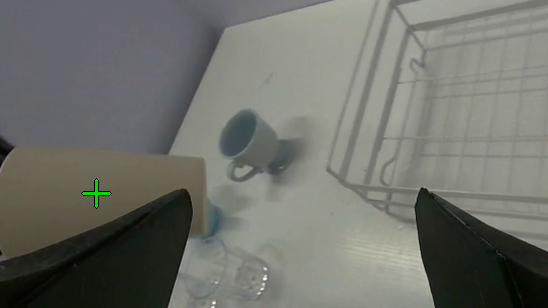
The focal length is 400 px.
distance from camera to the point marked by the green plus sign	26.8 cm
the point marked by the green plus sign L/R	left
